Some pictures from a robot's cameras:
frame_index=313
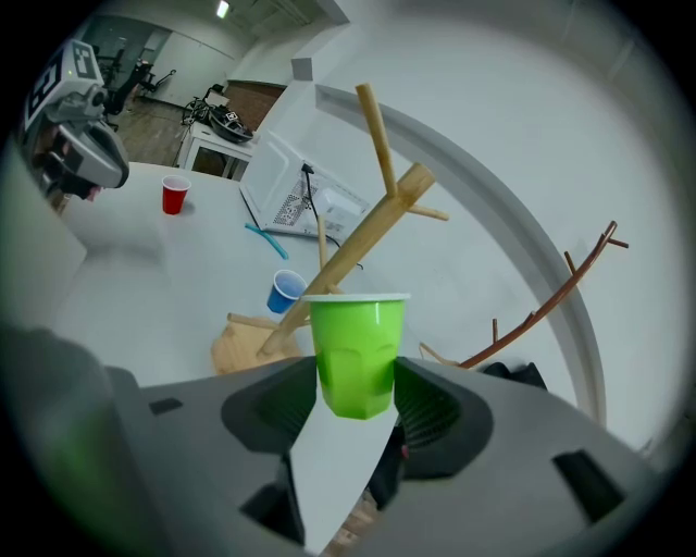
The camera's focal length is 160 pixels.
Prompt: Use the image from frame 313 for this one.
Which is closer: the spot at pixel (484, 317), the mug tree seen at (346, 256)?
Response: mug tree seen at (346, 256)

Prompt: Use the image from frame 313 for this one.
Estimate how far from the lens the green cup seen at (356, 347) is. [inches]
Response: 3.8

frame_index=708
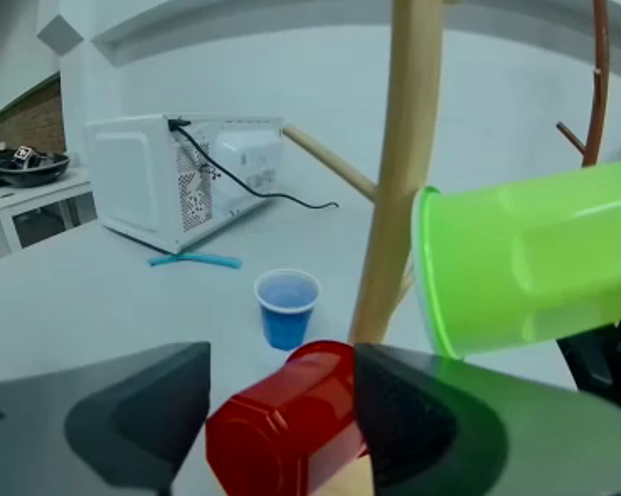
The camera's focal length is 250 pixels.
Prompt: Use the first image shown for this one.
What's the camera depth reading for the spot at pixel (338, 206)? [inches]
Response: 21.8

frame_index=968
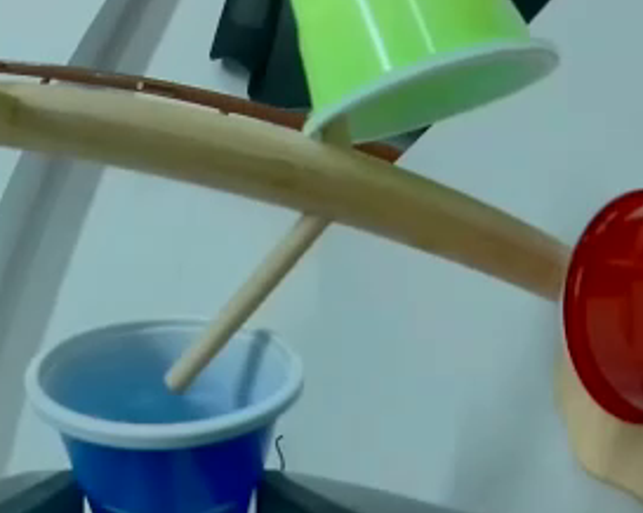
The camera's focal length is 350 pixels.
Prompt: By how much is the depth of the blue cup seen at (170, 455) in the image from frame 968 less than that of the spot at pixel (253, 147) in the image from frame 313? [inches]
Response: 36.9

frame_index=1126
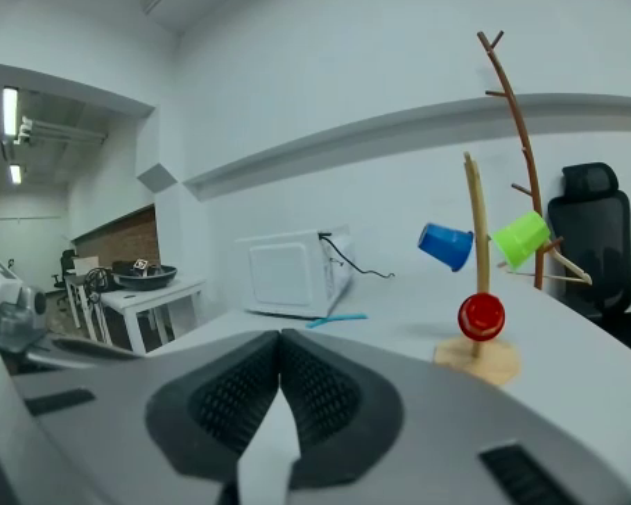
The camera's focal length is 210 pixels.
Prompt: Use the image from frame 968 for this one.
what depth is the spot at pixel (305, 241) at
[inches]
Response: 4.6

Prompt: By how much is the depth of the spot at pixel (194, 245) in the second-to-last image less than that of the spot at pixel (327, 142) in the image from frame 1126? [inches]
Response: 9.9

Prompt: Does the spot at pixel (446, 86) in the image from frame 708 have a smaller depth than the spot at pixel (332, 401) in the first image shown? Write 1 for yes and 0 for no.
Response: 0

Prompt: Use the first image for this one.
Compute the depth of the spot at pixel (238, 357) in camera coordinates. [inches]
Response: 8.5

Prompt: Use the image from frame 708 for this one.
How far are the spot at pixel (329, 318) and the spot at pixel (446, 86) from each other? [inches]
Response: 29.6

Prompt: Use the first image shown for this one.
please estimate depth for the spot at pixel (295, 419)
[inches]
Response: 3.1

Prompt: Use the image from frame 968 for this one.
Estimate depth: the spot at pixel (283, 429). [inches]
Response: 26.8

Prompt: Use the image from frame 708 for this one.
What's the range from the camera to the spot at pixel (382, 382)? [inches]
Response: 2.8

